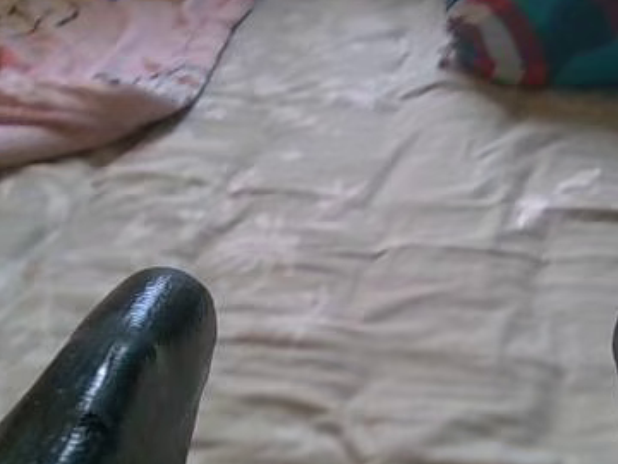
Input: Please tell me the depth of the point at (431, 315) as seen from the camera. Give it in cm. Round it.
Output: 53 cm
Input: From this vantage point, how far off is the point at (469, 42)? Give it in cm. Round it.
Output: 86 cm
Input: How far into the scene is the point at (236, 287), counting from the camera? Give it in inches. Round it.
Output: 22 in
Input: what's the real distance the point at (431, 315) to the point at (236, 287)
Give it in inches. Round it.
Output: 6 in
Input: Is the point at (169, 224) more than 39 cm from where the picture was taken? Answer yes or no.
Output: yes
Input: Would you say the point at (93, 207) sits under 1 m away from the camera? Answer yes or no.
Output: yes
